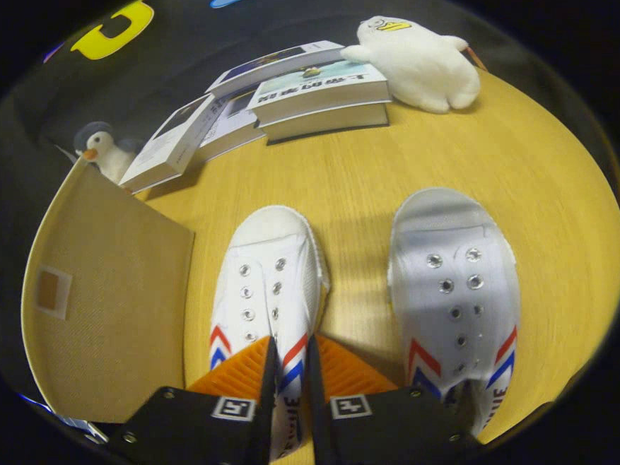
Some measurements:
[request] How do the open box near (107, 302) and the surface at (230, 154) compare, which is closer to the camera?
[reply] open box near (107, 302)
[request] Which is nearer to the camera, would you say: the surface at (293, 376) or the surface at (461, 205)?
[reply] surface at (293, 376)
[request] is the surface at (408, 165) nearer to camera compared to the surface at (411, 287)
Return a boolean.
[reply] False
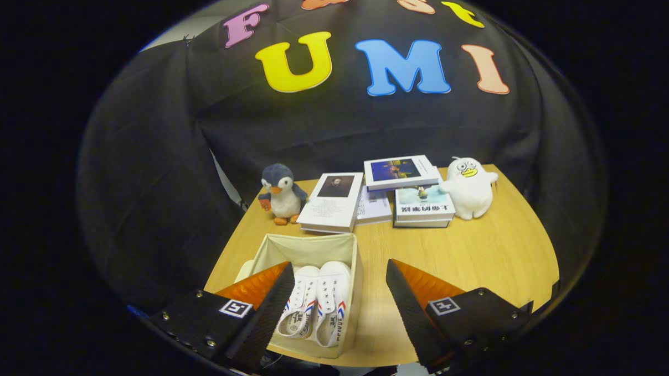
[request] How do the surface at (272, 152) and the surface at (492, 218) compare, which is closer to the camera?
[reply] surface at (492, 218)
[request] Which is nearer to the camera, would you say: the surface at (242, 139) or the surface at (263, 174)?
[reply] surface at (263, 174)
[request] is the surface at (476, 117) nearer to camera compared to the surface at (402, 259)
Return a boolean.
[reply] False
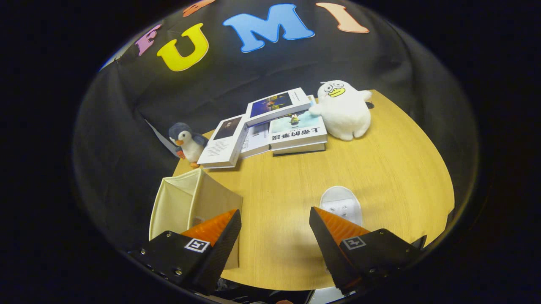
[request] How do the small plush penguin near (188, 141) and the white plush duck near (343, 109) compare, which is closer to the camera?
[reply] white plush duck
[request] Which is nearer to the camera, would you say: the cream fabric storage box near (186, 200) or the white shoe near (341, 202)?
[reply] white shoe
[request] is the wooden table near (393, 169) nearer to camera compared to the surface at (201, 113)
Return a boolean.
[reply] True
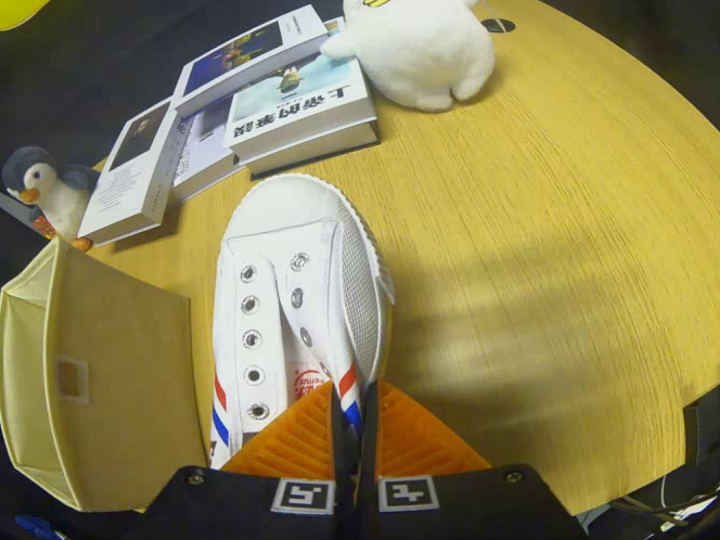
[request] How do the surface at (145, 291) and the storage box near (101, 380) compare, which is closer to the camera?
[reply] storage box near (101, 380)
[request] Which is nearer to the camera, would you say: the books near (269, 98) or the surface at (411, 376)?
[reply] surface at (411, 376)
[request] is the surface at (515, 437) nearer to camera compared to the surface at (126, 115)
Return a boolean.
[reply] True
